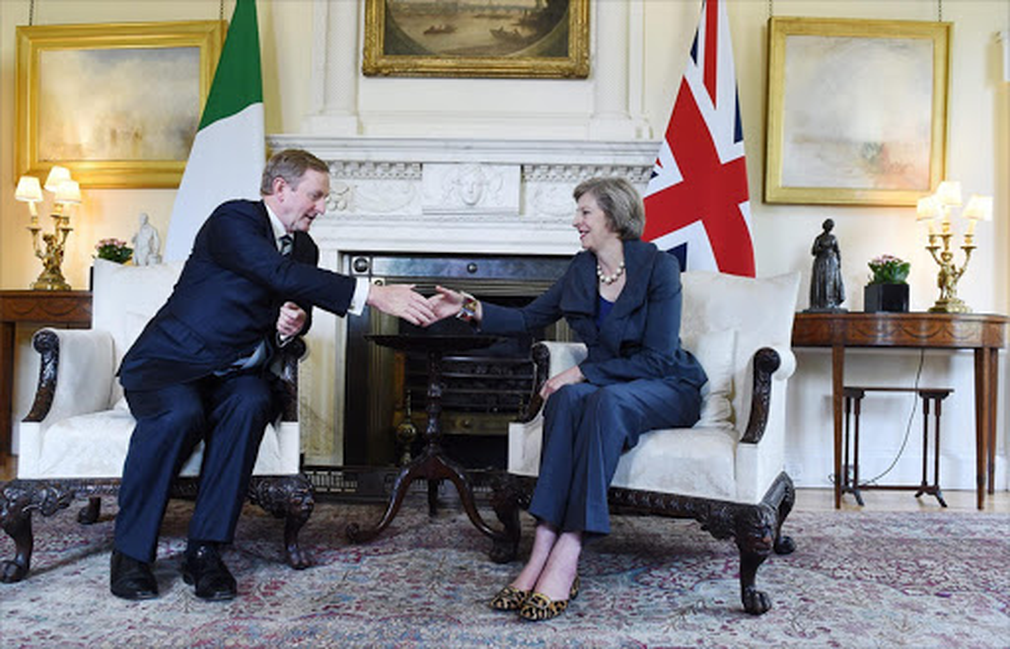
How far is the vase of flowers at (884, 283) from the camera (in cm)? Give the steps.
Edge pixels: (886, 254), (886, 312)
Physical span ≈ 28.4 cm
Apparent span = 312 - 254 = 58 px
Focal length ≈ 820 px
Distance from the camera = focal length × physical span / apparent span = 820 × 28.4 / 58 = 401.5 cm
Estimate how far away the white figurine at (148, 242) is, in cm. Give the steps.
Edge pixels: (145, 213), (145, 266)
Physical span ≈ 27.5 cm
Apparent span = 266 - 213 = 53 px
Distance from the camera = focal length × physical span / apparent span = 820 × 27.5 / 53 = 425.5 cm
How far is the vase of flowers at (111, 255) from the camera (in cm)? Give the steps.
Edge pixels: (88, 285), (133, 250)
Physical span ≈ 29.4 cm
Apparent span = √((133 - 88)² + (285 - 250)²) = 57 px
Distance from the camera = focal length × physical span / apparent span = 820 × 29.4 / 57 = 422.9 cm
